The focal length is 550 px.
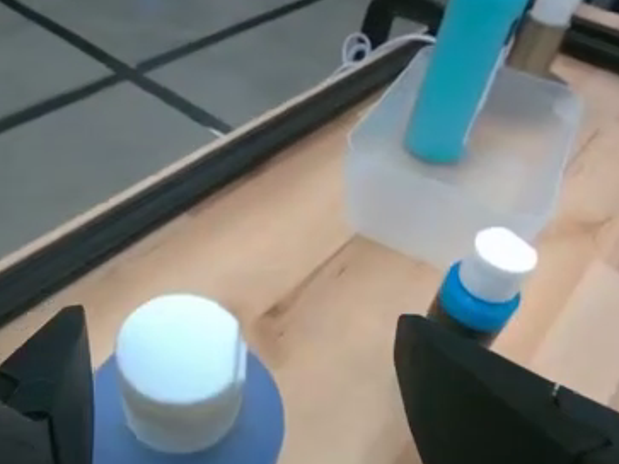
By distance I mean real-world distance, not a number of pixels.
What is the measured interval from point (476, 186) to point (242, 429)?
36.0cm

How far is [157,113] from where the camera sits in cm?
192.2

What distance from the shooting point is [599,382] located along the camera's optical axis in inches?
12.89

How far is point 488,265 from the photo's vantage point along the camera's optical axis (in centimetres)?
24.0

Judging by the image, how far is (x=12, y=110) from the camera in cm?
181.6

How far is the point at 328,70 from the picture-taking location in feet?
7.59

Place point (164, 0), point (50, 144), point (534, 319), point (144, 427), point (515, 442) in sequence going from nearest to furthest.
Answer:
point (515, 442)
point (144, 427)
point (534, 319)
point (50, 144)
point (164, 0)

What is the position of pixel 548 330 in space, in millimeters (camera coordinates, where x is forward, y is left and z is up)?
(350, -143, -60)

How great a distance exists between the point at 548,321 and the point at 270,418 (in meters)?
0.28

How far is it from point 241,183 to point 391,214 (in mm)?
114

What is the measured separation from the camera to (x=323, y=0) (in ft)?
9.32

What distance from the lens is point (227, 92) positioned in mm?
2091

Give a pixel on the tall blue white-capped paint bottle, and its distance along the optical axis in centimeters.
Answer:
(183,417), 10.3 centimeters

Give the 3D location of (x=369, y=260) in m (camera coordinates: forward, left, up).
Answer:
(0.368, -0.038, -0.018)

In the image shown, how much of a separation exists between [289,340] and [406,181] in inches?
4.57

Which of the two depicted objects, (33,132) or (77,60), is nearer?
(33,132)

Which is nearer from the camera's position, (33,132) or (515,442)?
(515,442)

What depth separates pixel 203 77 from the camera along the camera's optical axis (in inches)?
84.23
